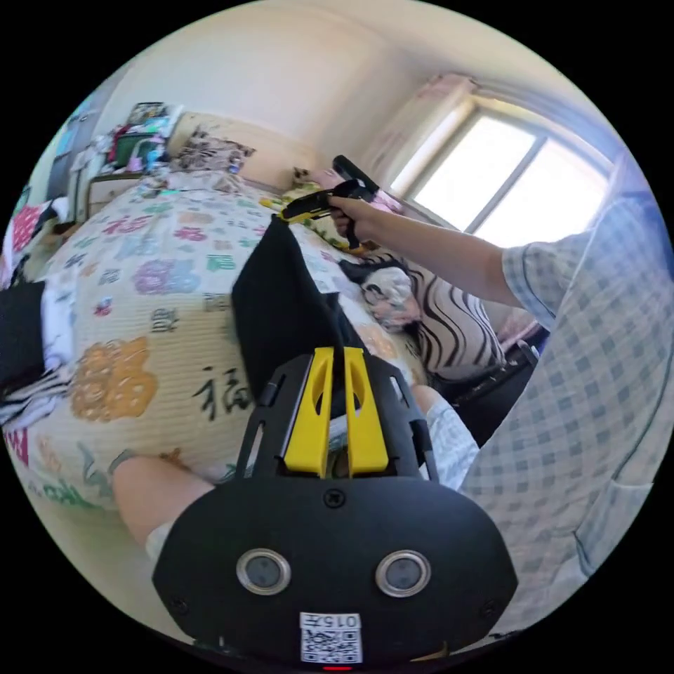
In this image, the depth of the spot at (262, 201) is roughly 1.266 m.
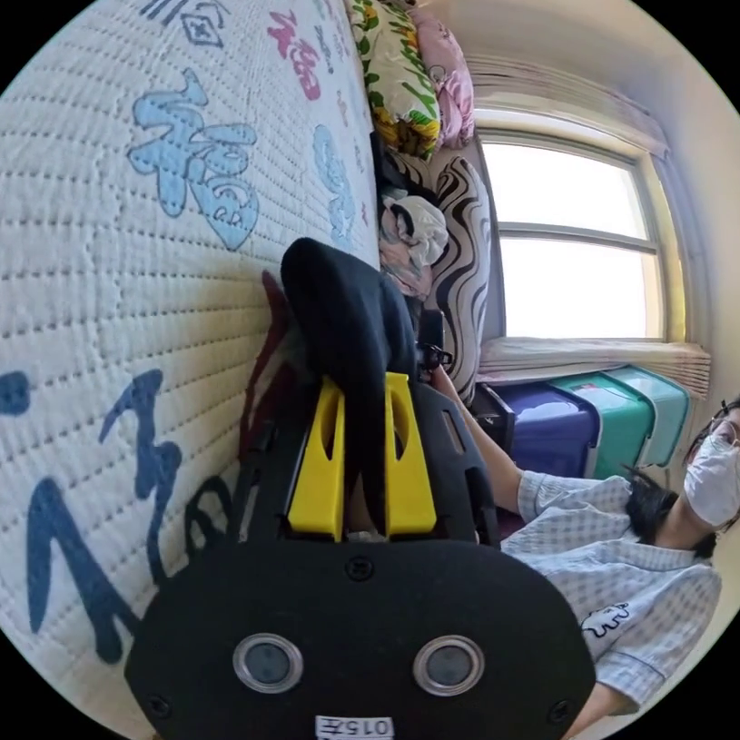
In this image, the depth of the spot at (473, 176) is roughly 0.928 m.
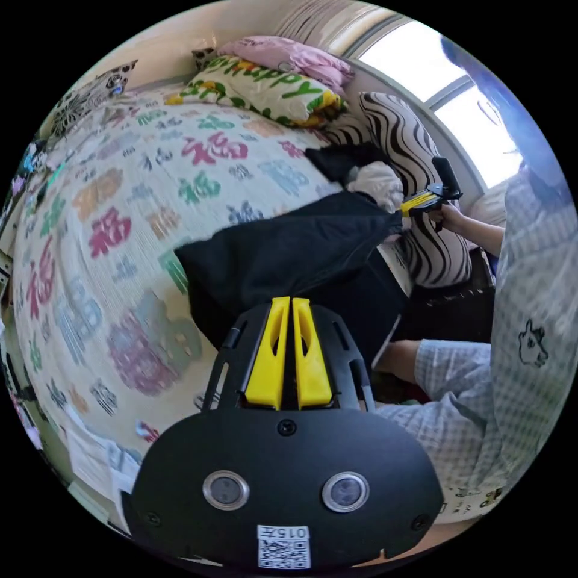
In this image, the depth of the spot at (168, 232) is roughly 0.328 m.
